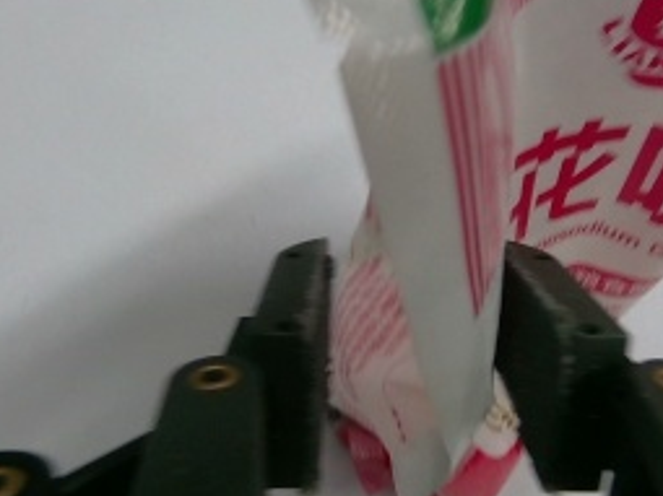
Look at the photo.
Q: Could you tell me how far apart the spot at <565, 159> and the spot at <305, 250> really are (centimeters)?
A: 6.3
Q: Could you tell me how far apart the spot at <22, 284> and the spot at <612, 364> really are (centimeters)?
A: 18.1
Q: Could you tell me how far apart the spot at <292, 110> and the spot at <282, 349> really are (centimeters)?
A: 21.1
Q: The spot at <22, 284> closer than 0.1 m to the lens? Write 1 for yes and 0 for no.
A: 0
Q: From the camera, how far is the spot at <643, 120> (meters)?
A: 0.116
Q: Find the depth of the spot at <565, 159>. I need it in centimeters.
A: 12.5
